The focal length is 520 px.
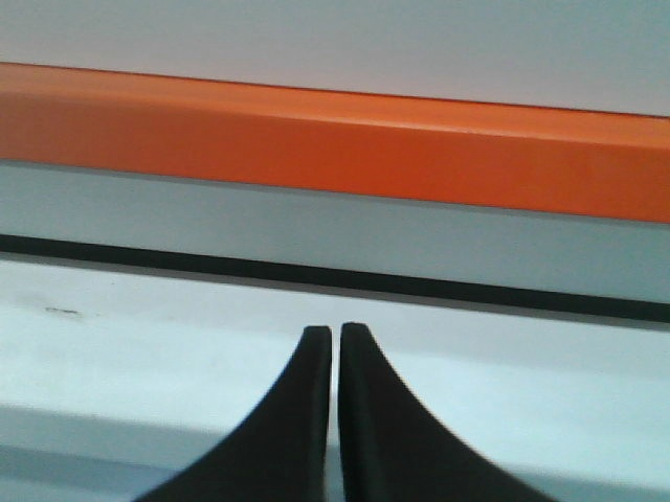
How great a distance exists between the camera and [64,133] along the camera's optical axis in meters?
0.15

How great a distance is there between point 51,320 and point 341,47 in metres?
0.13

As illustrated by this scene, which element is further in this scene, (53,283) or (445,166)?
(53,283)

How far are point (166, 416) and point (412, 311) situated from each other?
0.09 metres

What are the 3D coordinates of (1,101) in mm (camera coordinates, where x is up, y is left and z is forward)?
(38, 95, 148)

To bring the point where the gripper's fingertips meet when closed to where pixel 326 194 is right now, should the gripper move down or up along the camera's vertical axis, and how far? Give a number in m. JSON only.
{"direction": "up", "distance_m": 0.043}

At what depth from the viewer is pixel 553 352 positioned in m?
0.17

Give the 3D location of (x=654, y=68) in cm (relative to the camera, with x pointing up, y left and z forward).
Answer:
(4.6, -8.7, 14.2)

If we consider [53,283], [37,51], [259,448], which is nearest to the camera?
[259,448]

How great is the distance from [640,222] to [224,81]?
5.24 inches

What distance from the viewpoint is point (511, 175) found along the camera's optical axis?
0.14 meters

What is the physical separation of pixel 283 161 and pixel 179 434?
82 millimetres

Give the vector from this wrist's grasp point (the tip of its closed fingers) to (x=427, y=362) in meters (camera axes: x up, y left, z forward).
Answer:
(-0.010, -0.029, 0.044)

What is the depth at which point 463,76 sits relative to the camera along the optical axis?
150 mm

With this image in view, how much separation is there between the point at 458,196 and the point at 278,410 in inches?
3.37

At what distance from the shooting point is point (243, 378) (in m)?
0.16

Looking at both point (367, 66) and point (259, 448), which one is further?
point (367, 66)

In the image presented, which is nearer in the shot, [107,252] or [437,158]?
[437,158]

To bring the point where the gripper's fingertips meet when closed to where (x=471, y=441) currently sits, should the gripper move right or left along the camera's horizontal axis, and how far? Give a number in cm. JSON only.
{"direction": "right", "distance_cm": 3.8}

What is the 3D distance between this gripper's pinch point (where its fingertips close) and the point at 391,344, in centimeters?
5.2

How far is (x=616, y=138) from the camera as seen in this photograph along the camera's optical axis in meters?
0.14

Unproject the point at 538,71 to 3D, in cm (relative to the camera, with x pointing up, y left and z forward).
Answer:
(4.6, -5.7, 14.6)

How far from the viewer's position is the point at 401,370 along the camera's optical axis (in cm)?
16.1

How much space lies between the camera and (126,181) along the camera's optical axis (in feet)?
0.56

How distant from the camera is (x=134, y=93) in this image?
0.488 ft

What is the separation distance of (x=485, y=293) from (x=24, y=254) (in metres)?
0.17

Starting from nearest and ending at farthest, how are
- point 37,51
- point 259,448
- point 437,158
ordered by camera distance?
1. point 259,448
2. point 437,158
3. point 37,51
